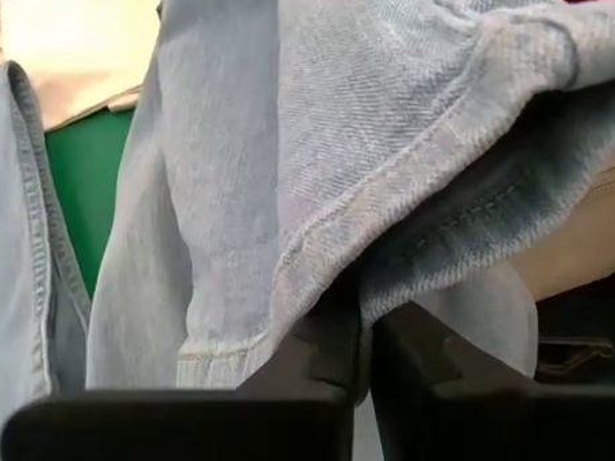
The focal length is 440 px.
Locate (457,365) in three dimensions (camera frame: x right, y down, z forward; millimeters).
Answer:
(22, 20, 63)

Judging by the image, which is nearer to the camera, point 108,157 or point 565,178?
point 565,178

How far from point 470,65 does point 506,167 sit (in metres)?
0.021

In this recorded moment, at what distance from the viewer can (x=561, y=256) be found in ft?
0.652

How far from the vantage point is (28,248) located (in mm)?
287

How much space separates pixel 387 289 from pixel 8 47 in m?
0.511

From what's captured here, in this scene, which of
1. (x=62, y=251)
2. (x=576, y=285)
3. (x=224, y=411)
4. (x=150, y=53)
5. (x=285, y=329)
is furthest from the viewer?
(x=150, y=53)

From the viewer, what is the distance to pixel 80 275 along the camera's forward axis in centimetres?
29.0

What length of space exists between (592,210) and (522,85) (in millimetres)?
164

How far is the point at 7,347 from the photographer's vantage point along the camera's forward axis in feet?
0.832

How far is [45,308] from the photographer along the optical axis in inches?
10.15

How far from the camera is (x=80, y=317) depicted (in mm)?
262

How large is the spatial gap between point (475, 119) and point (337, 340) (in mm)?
42

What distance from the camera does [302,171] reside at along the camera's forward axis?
0.098 meters

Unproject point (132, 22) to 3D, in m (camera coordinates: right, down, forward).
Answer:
(-0.171, -0.204, 0.426)

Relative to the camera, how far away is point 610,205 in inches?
7.63

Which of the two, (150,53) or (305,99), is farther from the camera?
(150,53)

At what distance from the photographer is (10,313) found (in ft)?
0.870

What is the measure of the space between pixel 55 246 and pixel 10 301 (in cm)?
4.2

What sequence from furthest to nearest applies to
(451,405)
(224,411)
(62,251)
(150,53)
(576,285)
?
(150,53) > (62,251) > (576,285) > (451,405) > (224,411)

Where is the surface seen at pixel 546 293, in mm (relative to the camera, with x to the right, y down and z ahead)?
(111, 29, 200)

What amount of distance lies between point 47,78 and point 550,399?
46.4 centimetres

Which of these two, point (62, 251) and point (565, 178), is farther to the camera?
point (62, 251)
